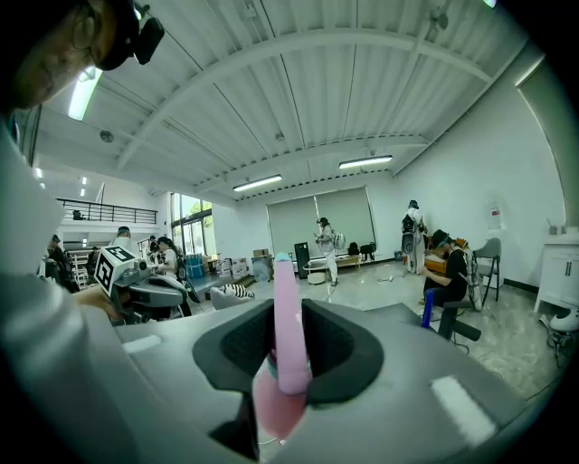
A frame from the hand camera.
the surface at <242, 282> depth from viewpoint = 398 centimeters
the surface at <223, 150> depth from viewpoint = 212 centimeters
est. distance the surface at <257, 136> to the surface at <355, 285> = 351 centimeters
true distance the surface at <242, 282> to the surface at <307, 201> = 340 centimeters
